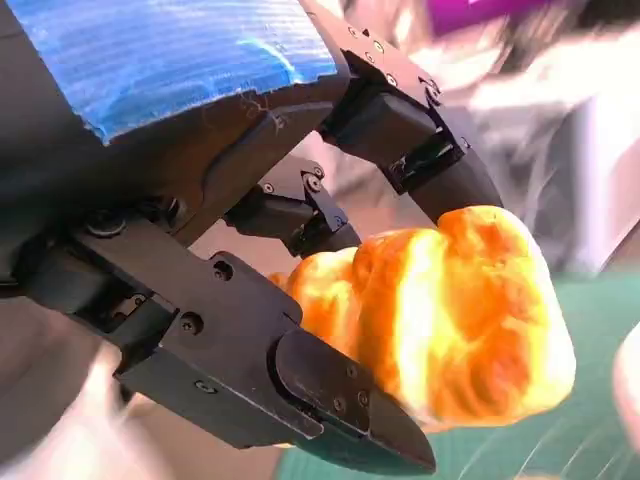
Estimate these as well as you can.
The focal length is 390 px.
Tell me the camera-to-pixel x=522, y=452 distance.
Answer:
27.3 centimeters.
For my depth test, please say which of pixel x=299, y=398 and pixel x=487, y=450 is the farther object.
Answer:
Pixel x=487, y=450.
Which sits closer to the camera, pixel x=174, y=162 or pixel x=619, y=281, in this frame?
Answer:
Pixel x=174, y=162.
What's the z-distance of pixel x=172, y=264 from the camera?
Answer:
6.6 centimeters.
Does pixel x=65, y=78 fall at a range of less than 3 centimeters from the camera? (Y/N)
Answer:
N.
